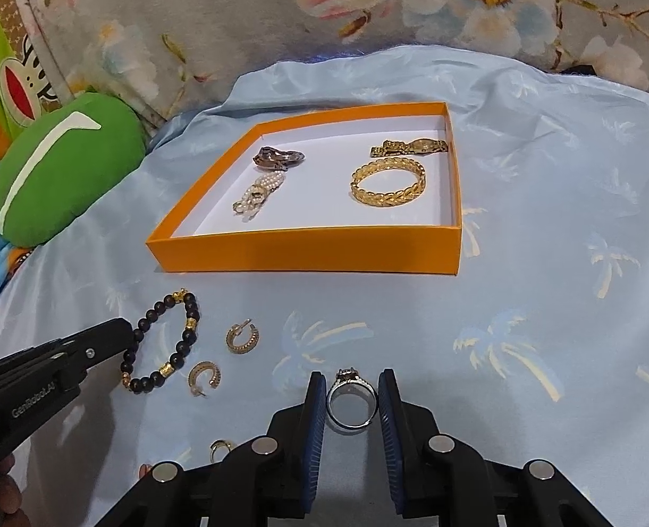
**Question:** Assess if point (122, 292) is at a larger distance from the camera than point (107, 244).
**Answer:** No

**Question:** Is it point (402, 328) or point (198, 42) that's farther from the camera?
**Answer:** Point (198, 42)

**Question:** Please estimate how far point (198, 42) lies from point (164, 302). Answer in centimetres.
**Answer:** ~44.6 cm

